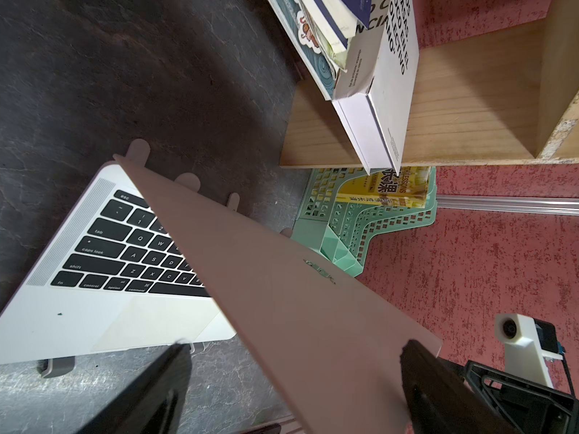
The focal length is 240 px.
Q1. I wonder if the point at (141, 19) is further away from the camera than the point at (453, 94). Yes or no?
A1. No

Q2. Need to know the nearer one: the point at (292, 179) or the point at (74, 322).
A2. The point at (74, 322), by the look of it.

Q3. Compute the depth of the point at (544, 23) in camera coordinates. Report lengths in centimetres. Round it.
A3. I'd say 33 cm.

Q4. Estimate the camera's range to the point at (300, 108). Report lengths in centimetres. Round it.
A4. About 54 cm from the camera.

